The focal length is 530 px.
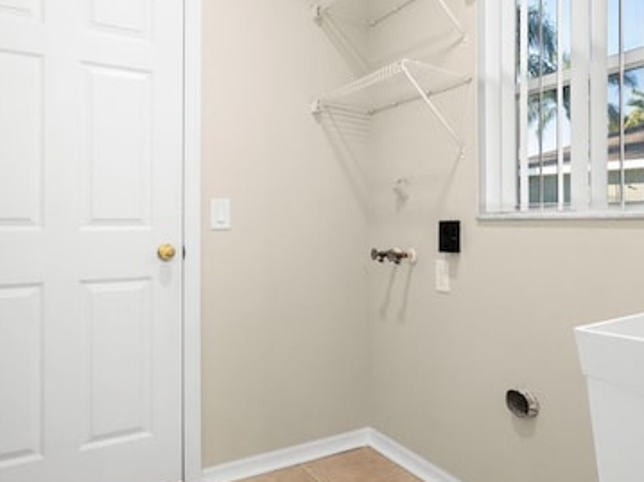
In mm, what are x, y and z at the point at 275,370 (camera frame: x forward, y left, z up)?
(2351, 187, -553)

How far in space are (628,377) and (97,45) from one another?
6.48 ft

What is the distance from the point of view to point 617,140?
141 cm

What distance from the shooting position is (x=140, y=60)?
2063 mm

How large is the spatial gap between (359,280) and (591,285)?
123 centimetres

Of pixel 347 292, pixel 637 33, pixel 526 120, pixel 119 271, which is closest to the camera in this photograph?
pixel 637 33

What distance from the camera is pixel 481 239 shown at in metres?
1.86

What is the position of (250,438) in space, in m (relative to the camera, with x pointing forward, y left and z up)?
(2.30, 0.28, -0.82)

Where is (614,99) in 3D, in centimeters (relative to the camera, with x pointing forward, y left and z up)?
(142, -84, 41)

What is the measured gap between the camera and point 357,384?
99.7 inches

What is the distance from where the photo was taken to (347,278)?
2.50 metres

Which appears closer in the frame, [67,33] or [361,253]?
[67,33]

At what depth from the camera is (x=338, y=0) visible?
2.41m

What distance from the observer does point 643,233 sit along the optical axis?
1325mm

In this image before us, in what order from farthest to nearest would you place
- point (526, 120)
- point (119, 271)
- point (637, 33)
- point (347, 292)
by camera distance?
point (347, 292) > point (119, 271) > point (526, 120) > point (637, 33)

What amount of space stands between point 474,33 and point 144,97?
4.09 feet

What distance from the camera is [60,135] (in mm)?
1955

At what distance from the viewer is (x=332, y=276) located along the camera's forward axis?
8.09 feet

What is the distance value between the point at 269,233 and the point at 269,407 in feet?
2.44

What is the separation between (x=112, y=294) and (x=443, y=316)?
124cm

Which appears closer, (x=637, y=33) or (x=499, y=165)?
(x=637, y=33)

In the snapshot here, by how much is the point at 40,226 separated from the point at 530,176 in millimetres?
1673
